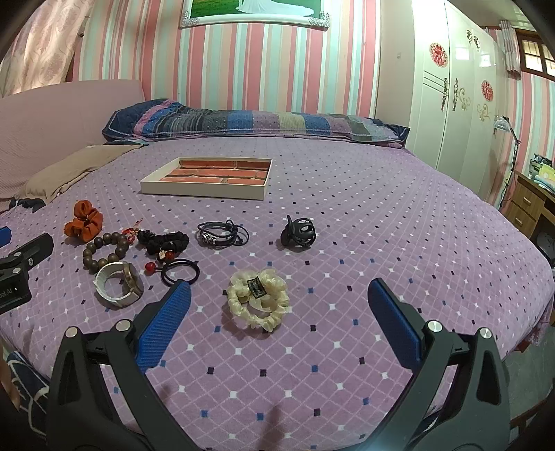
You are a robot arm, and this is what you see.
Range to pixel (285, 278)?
0.279 m

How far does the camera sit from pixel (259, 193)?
0.476 m

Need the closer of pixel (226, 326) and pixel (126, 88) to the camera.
Pixel (226, 326)

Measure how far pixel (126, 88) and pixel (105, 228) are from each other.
1.751 m

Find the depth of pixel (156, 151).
0.927 m

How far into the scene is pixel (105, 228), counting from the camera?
0.338 m

